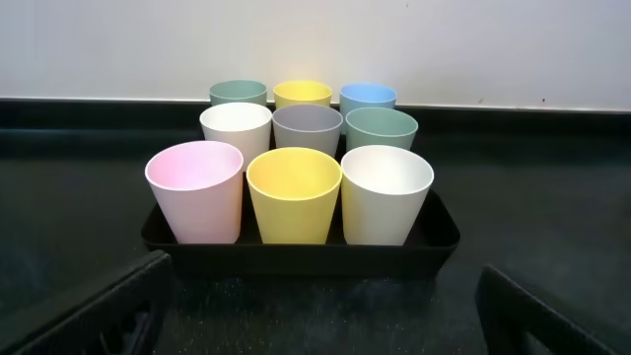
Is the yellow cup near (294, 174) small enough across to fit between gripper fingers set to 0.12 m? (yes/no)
Yes.

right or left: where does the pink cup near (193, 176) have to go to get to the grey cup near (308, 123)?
Right.

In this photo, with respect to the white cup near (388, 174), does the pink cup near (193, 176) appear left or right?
Left.

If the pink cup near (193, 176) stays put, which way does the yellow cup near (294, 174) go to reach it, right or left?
Left.

